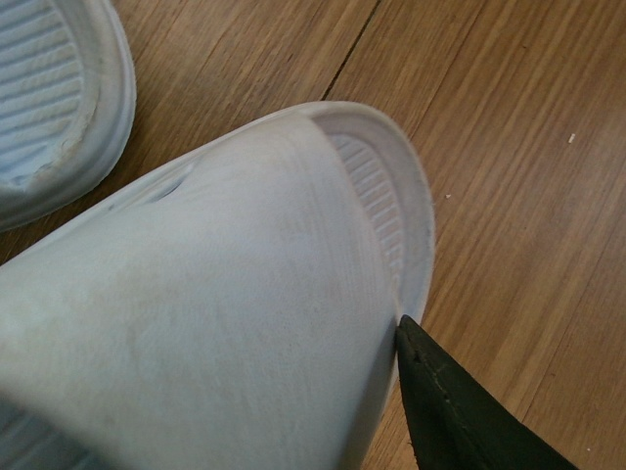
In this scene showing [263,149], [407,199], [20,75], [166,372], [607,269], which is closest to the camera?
[166,372]

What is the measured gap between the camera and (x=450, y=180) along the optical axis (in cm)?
17.7

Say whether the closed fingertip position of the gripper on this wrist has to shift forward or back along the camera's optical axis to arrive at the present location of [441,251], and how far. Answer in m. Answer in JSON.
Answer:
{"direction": "forward", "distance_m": 0.077}

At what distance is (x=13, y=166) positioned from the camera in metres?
0.11

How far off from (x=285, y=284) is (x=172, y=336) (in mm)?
22

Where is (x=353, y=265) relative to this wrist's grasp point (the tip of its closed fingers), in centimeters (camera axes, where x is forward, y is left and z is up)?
(-1.5, -0.1, 1.7)

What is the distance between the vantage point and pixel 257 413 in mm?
59

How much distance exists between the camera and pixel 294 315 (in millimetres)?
72

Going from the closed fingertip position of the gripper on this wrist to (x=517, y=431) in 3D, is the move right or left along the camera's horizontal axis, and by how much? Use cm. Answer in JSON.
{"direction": "right", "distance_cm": 2.5}

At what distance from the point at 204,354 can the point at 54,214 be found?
10.1cm

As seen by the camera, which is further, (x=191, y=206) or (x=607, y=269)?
(x=607, y=269)

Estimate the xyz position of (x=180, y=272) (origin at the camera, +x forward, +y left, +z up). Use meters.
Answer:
(0.065, 0.022, -0.006)

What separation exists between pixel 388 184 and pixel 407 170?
0.046 ft

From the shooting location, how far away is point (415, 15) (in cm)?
16.9

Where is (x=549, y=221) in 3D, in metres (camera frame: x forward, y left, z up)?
(0.195, -0.119, 0.009)

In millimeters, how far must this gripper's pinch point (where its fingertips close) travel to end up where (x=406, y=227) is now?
66

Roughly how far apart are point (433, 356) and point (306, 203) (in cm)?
4.1

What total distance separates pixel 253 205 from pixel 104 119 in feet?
0.24

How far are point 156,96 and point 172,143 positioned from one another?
0.02 meters

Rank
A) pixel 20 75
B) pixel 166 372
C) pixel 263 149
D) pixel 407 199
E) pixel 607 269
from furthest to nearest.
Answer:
pixel 607 269, pixel 407 199, pixel 20 75, pixel 263 149, pixel 166 372

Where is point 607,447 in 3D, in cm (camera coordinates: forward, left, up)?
(21.3, -16.2, -11.5)

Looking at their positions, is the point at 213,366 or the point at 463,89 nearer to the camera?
the point at 213,366

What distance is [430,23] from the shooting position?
17.1cm

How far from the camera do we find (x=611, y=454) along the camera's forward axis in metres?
0.21

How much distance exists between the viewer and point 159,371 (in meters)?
0.06

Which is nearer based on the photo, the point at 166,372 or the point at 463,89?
the point at 166,372

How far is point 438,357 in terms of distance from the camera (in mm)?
79
